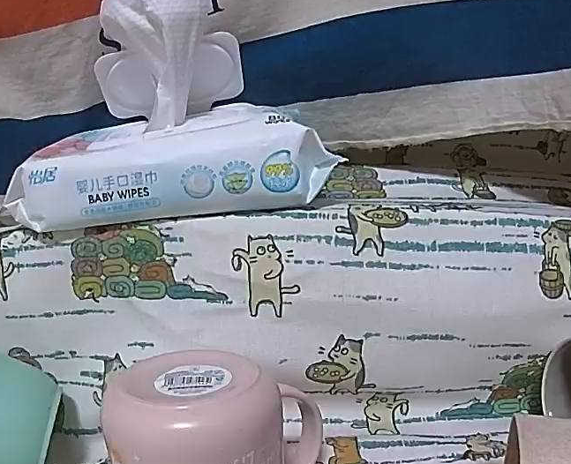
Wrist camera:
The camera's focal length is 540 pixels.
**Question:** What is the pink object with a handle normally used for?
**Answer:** It is a mug, normally used for holding drinks.

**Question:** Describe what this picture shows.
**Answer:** An open pack of baby wipes and an upside-down pink mug are on white fabric printed with cartoon cats, with a striped cloth behind and parts of other items at the edges.

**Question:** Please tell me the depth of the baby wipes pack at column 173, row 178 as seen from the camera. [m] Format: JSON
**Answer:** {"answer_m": 0.328}

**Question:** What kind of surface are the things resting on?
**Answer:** They are resting on white fabric printed with cartoon cats.

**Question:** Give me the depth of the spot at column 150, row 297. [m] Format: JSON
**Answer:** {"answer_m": 0.348}

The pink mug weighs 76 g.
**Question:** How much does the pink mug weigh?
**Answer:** The pink mug weighs 76 g.

